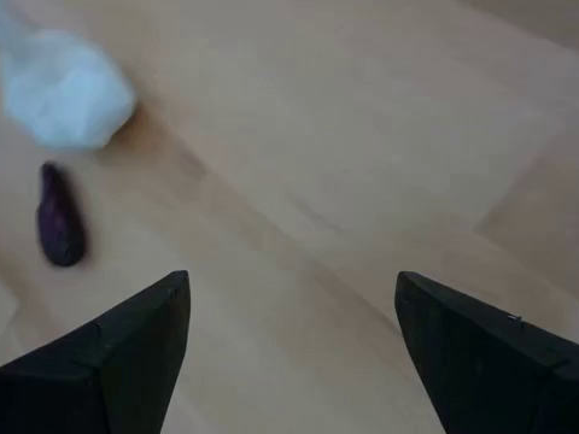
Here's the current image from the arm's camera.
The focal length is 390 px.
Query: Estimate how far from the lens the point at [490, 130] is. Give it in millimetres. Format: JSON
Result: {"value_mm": 147}
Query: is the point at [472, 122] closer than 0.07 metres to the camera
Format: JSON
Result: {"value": false}
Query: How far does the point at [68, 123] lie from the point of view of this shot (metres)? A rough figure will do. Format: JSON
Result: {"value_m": 0.17}
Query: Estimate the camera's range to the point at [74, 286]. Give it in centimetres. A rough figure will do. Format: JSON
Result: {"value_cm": 21}
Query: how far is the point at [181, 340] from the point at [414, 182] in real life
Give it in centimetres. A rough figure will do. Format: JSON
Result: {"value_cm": 10}
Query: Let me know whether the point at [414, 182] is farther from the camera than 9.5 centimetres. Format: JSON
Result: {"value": true}
